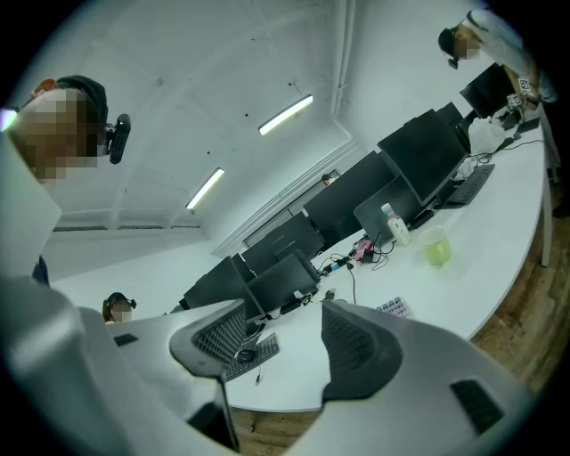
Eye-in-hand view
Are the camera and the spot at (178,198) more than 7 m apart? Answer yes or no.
no

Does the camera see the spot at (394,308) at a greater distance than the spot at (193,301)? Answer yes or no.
no

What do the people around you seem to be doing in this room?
They seem to be working around a desk of computer equipment while wearing head-mounted devices.

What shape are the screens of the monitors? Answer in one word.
Rectangular

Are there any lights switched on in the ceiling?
Yes, there are lit strip lights on the ceiling.

